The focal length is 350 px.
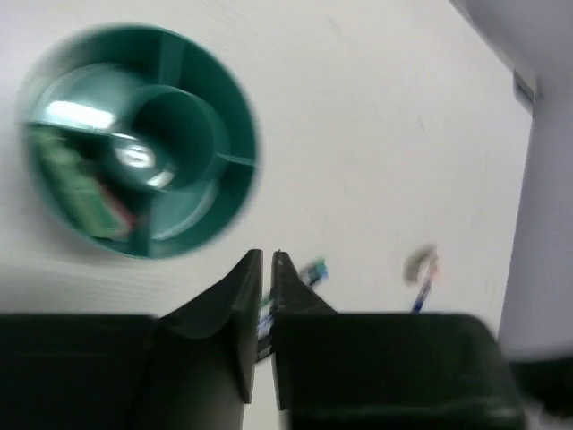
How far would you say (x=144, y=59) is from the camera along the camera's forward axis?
0.833 ft

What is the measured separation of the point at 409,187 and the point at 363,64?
18.9 centimetres

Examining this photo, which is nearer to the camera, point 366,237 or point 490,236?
point 366,237

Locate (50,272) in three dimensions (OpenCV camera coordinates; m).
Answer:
(-0.181, 0.043, 0.275)

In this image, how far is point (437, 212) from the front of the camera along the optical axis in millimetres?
569

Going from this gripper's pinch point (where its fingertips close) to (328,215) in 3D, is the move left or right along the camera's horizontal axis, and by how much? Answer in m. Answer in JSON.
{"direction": "right", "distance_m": 0.065}

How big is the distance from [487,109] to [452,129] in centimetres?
12.6

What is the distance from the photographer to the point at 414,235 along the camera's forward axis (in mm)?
539

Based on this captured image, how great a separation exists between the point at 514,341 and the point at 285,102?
73.1cm

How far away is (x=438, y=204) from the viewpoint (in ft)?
1.868

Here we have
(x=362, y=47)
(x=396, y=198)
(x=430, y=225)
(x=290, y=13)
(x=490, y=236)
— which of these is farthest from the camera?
(x=490, y=236)

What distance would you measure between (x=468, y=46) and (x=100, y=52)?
599 millimetres

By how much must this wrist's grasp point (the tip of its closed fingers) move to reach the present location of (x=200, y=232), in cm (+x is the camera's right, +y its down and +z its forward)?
(-5.3, -0.6, 11.0)

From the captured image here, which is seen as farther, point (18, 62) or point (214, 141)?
point (18, 62)

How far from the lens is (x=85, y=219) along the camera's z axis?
0.730 feet

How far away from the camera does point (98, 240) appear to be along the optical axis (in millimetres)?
226

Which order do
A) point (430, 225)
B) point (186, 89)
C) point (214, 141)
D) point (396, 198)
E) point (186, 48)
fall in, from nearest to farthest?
point (214, 141)
point (186, 48)
point (186, 89)
point (396, 198)
point (430, 225)

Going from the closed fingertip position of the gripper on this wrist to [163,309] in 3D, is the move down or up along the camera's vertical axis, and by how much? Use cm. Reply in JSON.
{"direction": "down", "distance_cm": 6.8}

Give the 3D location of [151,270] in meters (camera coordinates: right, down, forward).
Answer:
(-0.116, 0.047, 0.319)

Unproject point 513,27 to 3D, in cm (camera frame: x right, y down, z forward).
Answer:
(45.0, -36.8, 66.9)

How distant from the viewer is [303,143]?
409 millimetres

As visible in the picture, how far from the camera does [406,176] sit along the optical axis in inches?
20.41

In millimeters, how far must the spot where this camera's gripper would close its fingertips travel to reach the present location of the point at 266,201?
238

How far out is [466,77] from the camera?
59.7 cm

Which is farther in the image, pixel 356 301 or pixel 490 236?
pixel 490 236

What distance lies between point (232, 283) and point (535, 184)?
880mm

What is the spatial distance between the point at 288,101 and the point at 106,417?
1.296 feet
